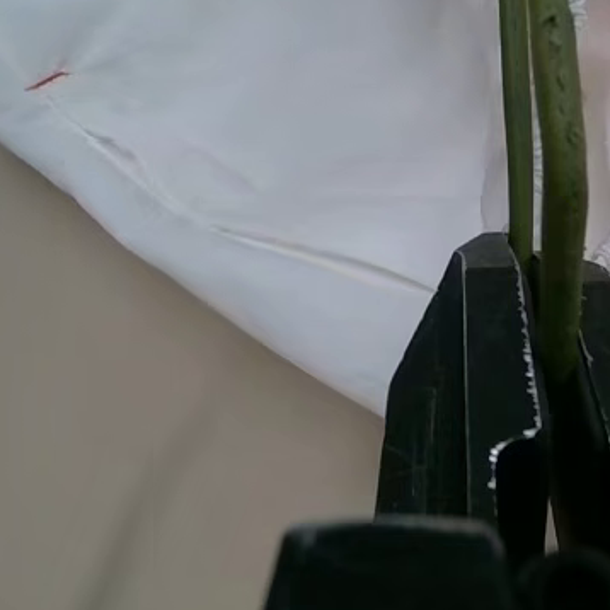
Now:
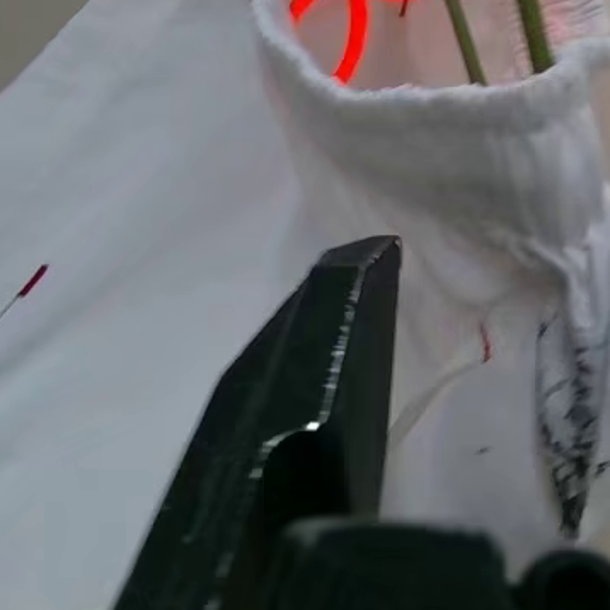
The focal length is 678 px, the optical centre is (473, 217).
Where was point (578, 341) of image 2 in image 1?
moved
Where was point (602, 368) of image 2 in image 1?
moved
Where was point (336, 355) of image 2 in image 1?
on the gripper
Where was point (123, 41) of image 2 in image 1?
out of view
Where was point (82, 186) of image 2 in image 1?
out of view
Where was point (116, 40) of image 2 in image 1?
out of view
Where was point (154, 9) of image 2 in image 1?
out of view
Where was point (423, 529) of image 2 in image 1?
on the gripper
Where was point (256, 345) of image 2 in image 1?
on the gripper
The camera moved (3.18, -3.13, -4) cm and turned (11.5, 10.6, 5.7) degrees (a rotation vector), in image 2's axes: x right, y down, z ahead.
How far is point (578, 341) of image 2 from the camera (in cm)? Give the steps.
In image 1: it moved, so can't triangulate
Depth ≈ 9.2 cm
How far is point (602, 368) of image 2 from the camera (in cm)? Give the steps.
In image 1: it moved, so can't triangulate
Depth ≈ 9.3 cm
